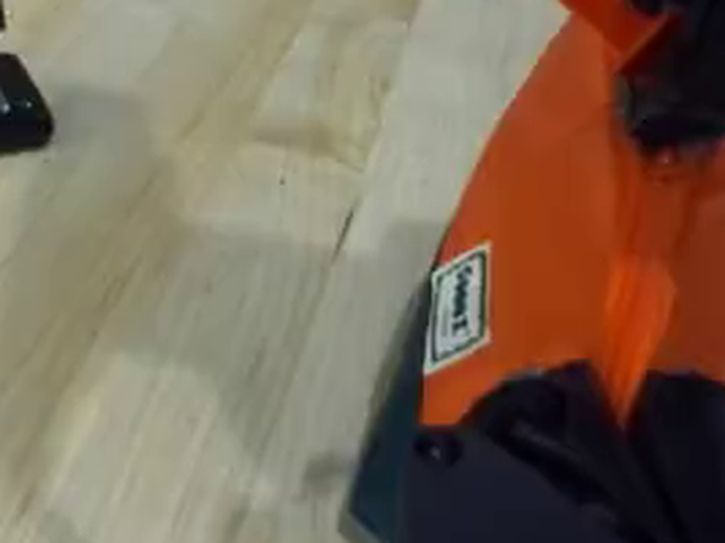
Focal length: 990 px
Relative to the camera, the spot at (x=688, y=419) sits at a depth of 14 cm.
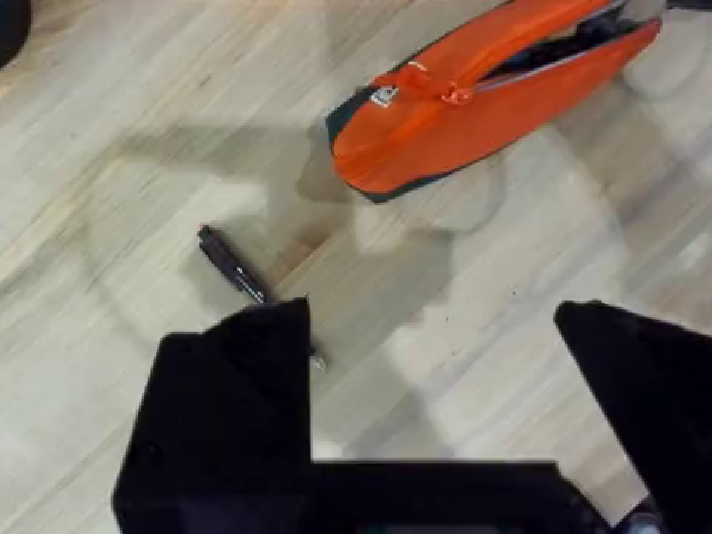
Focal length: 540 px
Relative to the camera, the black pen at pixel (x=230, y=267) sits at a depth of 39 cm.
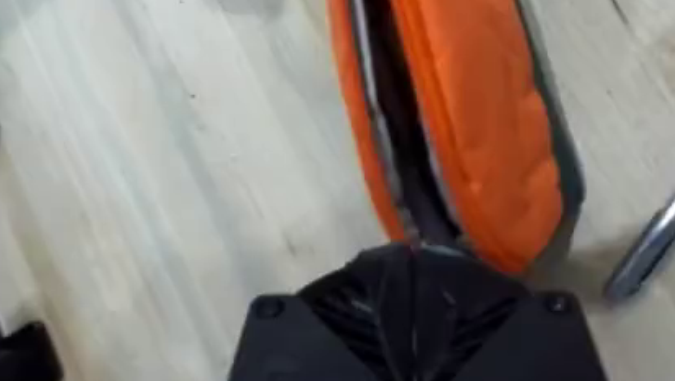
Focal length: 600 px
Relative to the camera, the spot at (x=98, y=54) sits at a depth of 41 cm.
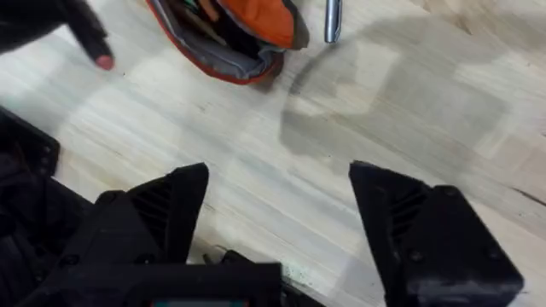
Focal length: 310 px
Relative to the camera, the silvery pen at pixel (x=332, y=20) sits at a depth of 31 cm.
